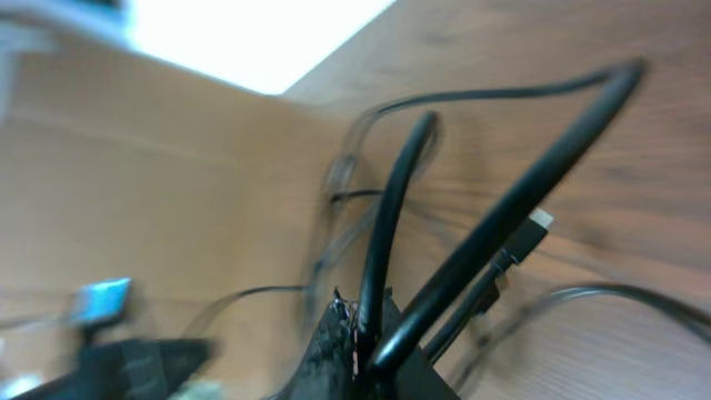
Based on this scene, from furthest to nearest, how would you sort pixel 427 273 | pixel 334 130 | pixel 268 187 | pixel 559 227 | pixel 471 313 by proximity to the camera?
pixel 268 187
pixel 334 130
pixel 427 273
pixel 471 313
pixel 559 227

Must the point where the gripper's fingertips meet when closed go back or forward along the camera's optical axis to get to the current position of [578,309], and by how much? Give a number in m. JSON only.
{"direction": "forward", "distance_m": 0.114}

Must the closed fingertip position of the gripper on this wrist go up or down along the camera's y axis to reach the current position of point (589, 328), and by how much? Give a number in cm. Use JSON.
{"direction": "down", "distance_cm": 3.9}

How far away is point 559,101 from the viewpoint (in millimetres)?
245

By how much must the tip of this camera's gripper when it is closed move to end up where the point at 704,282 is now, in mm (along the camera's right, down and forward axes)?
(162, 4, 69)

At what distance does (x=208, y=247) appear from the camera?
3.205 feet

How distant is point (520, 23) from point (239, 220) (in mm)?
879

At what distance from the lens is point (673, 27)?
195 millimetres

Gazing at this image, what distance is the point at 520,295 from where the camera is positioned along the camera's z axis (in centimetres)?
24.2

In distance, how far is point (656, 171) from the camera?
0.188 meters

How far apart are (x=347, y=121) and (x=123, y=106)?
2.173ft

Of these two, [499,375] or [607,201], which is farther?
[499,375]

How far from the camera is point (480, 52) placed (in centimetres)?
32.2

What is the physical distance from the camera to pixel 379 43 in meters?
0.497

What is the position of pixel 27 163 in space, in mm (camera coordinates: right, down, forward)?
(-725, -76, 796)

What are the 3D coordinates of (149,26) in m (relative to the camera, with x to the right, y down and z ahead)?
(-0.430, -0.365, 0.758)

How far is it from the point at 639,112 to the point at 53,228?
105.3 centimetres

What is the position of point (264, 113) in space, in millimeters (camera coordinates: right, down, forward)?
(-252, -243, 1040)

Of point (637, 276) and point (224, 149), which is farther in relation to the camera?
point (224, 149)

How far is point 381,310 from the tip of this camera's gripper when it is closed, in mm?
16

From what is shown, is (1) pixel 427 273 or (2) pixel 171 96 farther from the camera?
(2) pixel 171 96

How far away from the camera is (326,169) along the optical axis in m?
0.577

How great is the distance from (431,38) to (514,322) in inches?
11.81

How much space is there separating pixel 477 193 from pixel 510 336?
0.110 m

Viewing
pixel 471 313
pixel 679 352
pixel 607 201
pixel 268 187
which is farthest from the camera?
pixel 268 187

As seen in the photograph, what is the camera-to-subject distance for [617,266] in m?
0.196

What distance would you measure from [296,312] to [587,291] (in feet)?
1.453
